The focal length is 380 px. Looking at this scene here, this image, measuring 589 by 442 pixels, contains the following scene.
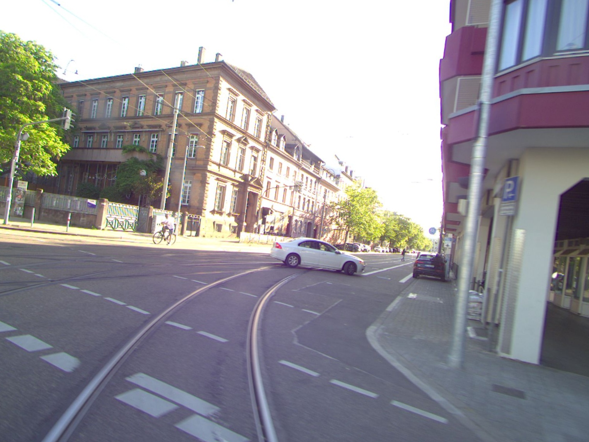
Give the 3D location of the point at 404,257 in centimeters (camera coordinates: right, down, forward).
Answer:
(1590, 507, 5628)

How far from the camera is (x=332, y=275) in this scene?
663 inches

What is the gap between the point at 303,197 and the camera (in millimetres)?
59167

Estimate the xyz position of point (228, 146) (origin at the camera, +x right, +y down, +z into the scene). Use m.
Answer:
(-6.60, -7.13, 37.80)

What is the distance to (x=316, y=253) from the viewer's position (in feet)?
60.6

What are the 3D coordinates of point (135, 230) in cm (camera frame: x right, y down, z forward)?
(-1161, 65, 2704)

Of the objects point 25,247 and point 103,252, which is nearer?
point 25,247

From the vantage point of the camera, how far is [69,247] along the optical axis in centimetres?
1273

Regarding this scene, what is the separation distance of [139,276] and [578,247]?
17.3 metres

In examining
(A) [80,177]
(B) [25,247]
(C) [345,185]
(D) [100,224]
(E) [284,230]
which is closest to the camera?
(B) [25,247]

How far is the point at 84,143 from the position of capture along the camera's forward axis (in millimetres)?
43655

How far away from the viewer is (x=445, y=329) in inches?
334

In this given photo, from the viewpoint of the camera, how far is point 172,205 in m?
36.2

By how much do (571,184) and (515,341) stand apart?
8.52ft

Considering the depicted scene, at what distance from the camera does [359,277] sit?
18.0 metres

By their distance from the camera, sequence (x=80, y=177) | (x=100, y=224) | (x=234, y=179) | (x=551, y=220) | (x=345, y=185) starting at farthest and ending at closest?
(x=345, y=185) > (x=80, y=177) > (x=234, y=179) > (x=100, y=224) > (x=551, y=220)

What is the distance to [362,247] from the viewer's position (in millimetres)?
75609

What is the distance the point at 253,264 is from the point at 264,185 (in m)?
30.0

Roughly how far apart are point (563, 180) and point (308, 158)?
55.4m

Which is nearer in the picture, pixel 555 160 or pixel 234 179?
pixel 555 160

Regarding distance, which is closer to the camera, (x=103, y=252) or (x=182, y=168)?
(x=103, y=252)

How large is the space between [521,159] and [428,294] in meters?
8.40

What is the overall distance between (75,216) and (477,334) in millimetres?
23563
